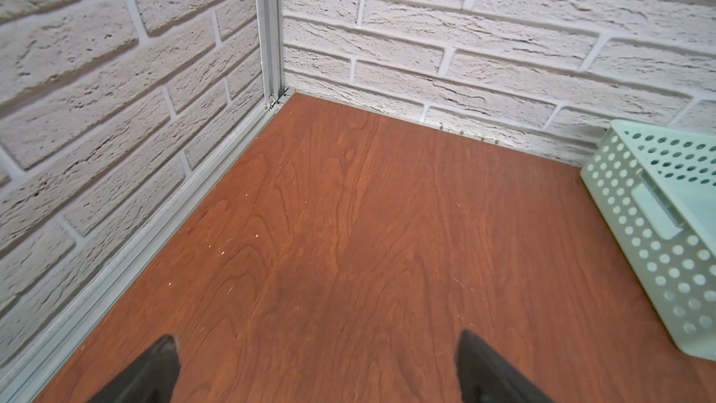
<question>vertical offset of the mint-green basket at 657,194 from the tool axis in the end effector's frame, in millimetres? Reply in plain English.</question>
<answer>The up/down offset of the mint-green basket at 657,194 from the tool axis, in the tool frame, is 61 millimetres down.</answer>
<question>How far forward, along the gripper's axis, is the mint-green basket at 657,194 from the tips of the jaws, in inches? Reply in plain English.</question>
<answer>Projected onto the approach axis, the distance from the fingertips to the mint-green basket at 657,194 comes to 7.8 inches.</answer>
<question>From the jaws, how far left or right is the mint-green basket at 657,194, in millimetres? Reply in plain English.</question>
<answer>In the left-right direction, the mint-green basket at 657,194 is displaced from the claw by 356 millimetres right.</answer>
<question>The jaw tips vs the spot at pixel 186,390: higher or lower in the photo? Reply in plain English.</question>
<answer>In the photo, the jaw tips appear higher than the spot at pixel 186,390.</answer>
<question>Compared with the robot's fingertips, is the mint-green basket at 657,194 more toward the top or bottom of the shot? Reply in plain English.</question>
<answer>The mint-green basket at 657,194 is closer to the top edge than the robot's fingertips.</answer>
